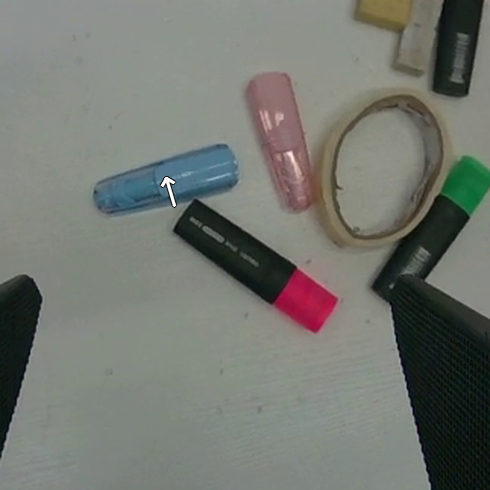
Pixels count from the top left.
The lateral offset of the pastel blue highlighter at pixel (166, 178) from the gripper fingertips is 3cm left.
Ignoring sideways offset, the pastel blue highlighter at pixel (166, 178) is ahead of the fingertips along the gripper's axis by 17cm.
